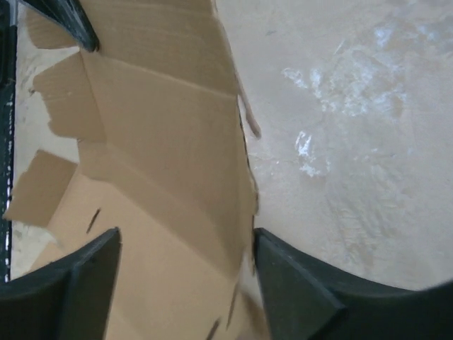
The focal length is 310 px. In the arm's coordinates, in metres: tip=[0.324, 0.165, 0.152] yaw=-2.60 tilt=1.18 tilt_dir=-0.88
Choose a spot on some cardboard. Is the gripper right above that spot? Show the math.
Cardboard: at (140, 97)
Spot straight below the gripper: (239, 274)
Offset right in the image ~ -0.038 m
Offset up in the image ~ 0.107 m
Image right, in the arm's axes = (cos(yaw), sin(yaw)) = (cos(-2.60), sin(-2.60)) = (-0.857, -0.516)
Image up, in the arm's axes = (-sin(yaw), cos(yaw)) = (0.516, -0.857)
Move = offset right * image right + offset up * image up = -0.038 * (-0.857, -0.516) + 0.107 * (0.516, -0.857) = (0.088, -0.072) m
New position = tip + move = (0.324, 0.165) + (0.088, -0.072) = (0.412, 0.093) m
Distance to move = sqrt(0.088**2 + (-0.072)**2) = 0.114 m
Lined up (within 0.02 m)? 0.114 >= 0.02, so no
